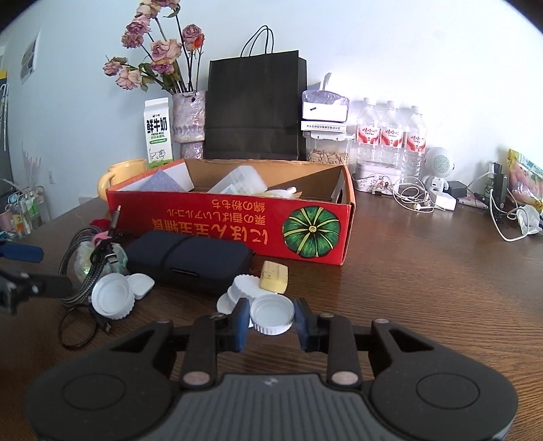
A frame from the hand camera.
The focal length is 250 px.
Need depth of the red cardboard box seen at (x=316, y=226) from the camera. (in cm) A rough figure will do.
It's roughly 25 centimeters from the lens.
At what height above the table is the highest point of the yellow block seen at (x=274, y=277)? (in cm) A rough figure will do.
It reaches 3 centimeters.
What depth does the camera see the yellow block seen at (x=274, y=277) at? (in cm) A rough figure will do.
It's 20 centimeters away.
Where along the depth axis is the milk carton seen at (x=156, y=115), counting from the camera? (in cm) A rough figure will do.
Depth: 57 centimeters.
